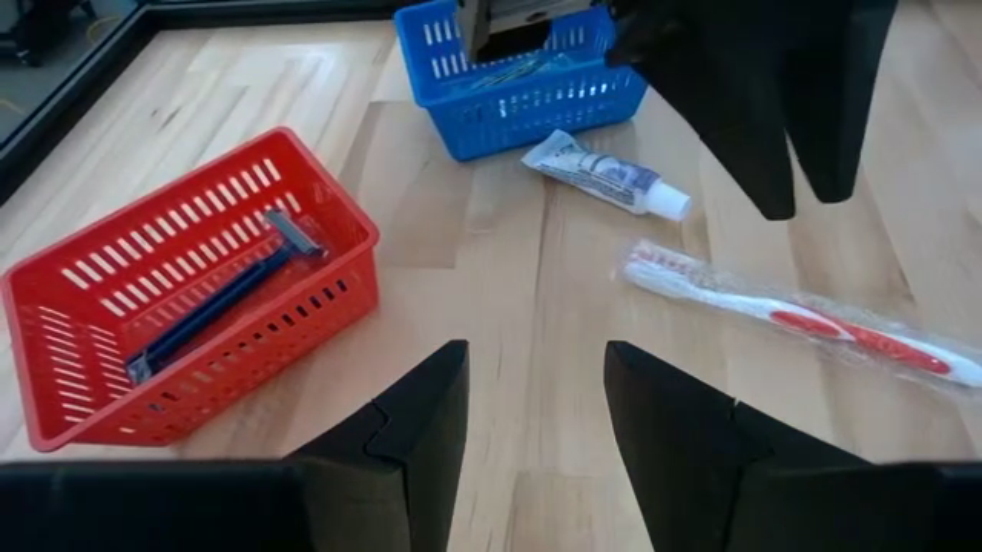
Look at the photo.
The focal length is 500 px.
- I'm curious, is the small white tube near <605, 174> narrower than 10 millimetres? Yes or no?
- No
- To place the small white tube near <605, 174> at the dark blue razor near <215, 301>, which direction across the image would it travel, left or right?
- Left
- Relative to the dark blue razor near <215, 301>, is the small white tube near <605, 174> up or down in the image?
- Up
